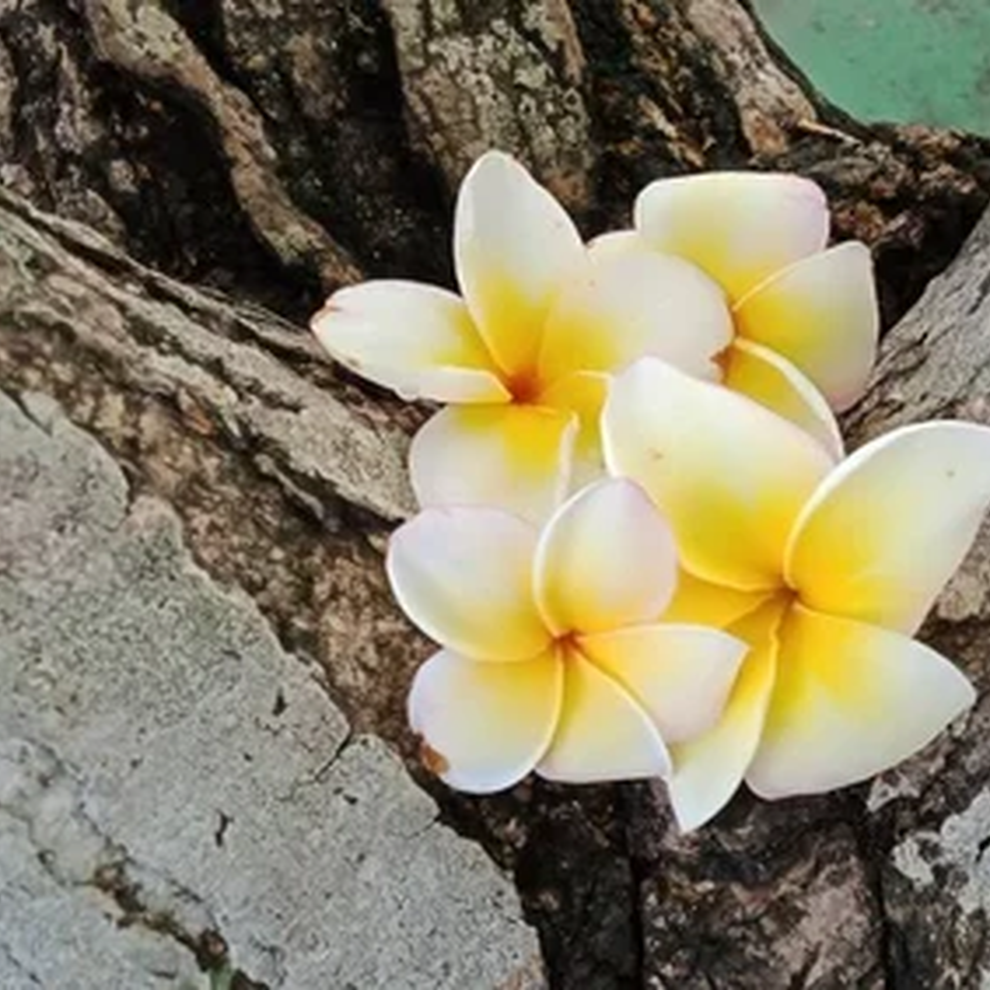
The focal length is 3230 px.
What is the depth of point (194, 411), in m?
0.59
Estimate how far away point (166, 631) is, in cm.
56.9
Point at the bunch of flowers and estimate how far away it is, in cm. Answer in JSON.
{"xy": [662, 498], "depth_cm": 58.5}
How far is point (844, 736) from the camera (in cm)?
58.5
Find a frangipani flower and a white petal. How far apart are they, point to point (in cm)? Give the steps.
Frangipani flower: pixel (806, 578), depth ≈ 58.9 cm
White petal: pixel (900, 522), depth ≈ 57.9 cm
Difference across the image ≈ 1.9 cm
Depth difference = 58.9 - 57.9 = 1.0 cm
Straight-line distance = sqrt(difference across the image^2 + depth difference^2) = sqrt(1.9^2 + 1.0^2) = 2.1 cm
